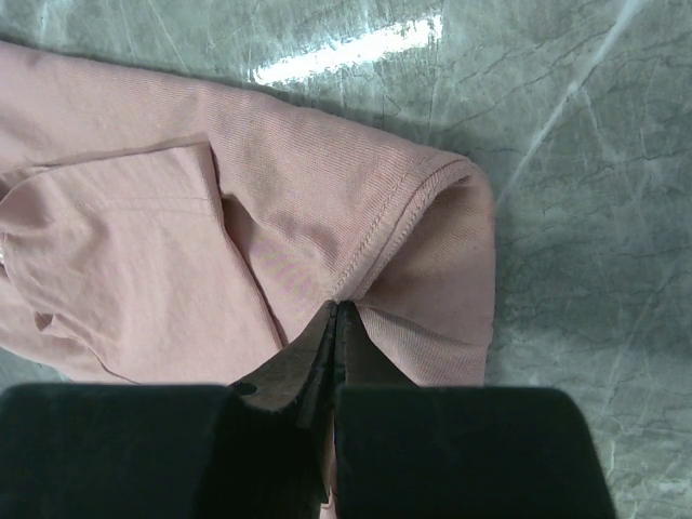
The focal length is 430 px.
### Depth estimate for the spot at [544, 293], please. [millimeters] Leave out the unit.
127

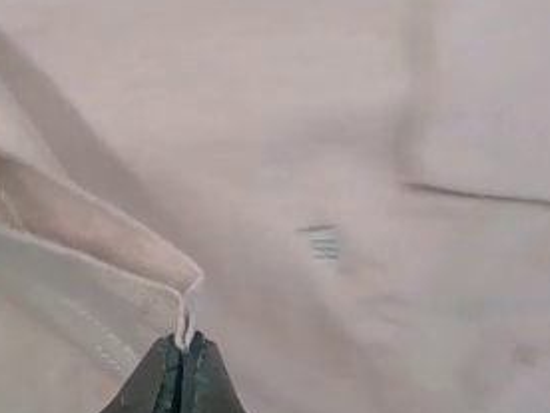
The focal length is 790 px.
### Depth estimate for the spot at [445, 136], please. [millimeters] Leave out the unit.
277

